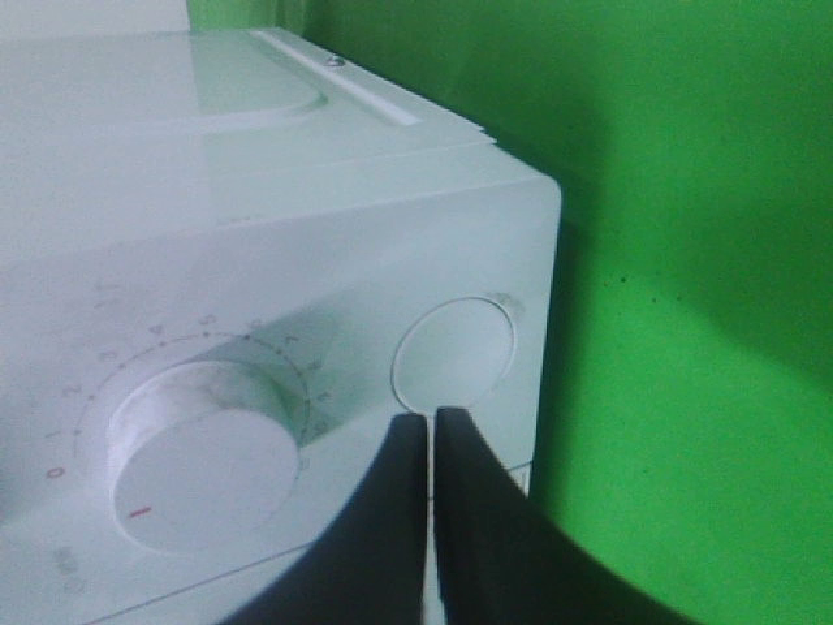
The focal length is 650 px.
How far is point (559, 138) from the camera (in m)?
0.18
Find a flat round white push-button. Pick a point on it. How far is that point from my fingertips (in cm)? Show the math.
Where the fingertips would meet: at (418, 458), depth ~ 12.0 cm
Flat round white push-button: at (454, 353), depth ~ 15.5 cm
Ahead = object depth - fingertip depth = 15.5 - 12.0 = 3.5 cm
Right of the fingertips ~ 0.9 cm
Down from the fingertips ~ -1.6 cm
Total distance = sqrt(ahead**2 + right**2 + down**2) = sqrt(3.5**2 + 0.9**2 + (-1.6)**2) = 4.0 cm
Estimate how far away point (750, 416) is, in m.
0.14
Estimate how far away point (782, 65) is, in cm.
11.9
